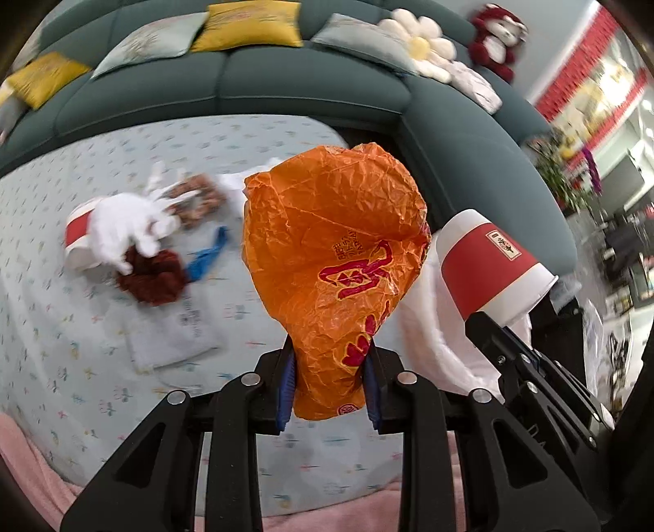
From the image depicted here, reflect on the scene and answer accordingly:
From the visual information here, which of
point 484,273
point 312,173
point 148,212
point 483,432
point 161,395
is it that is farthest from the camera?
point 148,212

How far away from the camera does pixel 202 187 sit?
280mm

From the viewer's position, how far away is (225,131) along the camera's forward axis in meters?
0.359

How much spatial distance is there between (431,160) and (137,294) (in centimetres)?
81.9

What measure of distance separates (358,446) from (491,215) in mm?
622

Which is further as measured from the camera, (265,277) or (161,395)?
(161,395)

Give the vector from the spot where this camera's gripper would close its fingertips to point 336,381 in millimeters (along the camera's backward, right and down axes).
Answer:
(37, 4, 11)

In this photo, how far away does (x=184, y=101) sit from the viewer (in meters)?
0.585

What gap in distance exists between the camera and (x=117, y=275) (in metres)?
0.199

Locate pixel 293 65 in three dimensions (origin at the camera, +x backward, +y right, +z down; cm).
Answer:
(-64.5, -11.7, -67.8)

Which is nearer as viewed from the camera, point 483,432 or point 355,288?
point 483,432

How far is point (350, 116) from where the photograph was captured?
32.43 inches

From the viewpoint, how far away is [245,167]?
33.2cm

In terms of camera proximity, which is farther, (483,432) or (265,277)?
(265,277)

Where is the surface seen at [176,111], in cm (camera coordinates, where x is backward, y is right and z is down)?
(-60.1, -49.9, -51.1)

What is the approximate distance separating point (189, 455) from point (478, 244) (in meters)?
0.188

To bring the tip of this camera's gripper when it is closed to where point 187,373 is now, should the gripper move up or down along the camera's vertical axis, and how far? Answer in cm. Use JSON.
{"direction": "down", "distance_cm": 6.9}

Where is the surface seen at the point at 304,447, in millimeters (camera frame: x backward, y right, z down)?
(-199, -23, 177)

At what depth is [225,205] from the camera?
29.5cm

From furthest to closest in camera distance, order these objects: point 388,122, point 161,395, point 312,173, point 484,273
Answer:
point 388,122 → point 161,395 → point 484,273 → point 312,173

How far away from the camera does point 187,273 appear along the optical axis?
0.767ft

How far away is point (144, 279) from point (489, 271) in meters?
0.295

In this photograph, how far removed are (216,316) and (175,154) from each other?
27.1 cm

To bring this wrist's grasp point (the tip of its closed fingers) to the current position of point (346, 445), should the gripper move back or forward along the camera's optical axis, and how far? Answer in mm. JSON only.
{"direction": "forward", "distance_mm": 78}

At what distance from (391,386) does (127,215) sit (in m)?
0.287

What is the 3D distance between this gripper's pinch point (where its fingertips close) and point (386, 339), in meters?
0.162

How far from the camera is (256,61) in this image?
61.5 centimetres
